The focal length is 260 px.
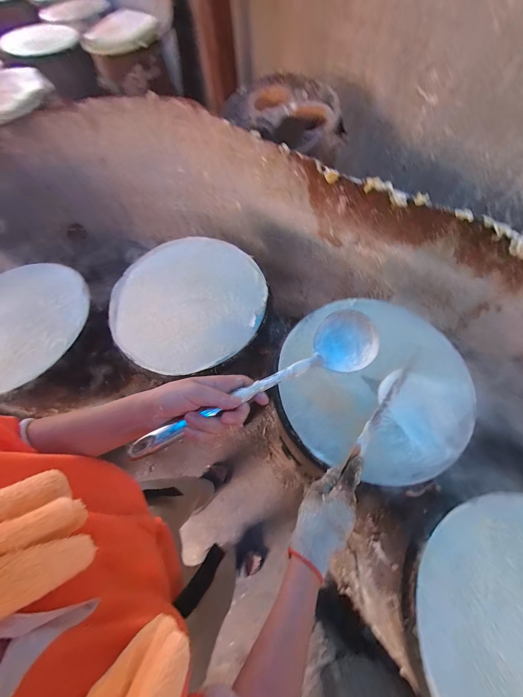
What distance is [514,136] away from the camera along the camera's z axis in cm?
62.4

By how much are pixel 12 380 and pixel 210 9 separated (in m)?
1.562

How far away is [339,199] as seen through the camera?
24.65 inches

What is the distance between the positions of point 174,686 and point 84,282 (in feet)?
2.545

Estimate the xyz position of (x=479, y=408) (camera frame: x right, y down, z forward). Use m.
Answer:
(0.407, 0.112, 0.493)

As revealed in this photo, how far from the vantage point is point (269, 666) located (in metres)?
0.285

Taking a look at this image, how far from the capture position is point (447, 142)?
74.4 centimetres

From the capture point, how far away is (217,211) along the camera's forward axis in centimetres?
103.2

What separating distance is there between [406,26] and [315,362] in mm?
964

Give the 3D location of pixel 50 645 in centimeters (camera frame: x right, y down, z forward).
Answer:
(-13.3, 18.8, 16.6)

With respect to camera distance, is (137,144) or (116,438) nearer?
(116,438)

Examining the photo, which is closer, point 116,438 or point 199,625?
point 116,438

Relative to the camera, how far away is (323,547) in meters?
0.352

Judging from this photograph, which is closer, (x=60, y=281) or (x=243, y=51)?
(x=60, y=281)

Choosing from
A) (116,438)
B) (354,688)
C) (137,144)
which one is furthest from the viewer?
(137,144)

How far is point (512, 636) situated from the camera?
1.208 feet

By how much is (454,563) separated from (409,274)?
0.620 meters

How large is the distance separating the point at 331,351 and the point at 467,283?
46.5cm

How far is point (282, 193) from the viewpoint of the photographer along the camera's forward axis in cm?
71.7

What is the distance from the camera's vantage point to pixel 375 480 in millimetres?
447

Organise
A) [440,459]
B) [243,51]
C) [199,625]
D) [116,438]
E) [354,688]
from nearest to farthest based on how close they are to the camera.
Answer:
[116,438]
[440,459]
[199,625]
[354,688]
[243,51]

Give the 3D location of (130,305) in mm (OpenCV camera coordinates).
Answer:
(-314, -102, 632)

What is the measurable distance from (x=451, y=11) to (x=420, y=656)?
1255 millimetres
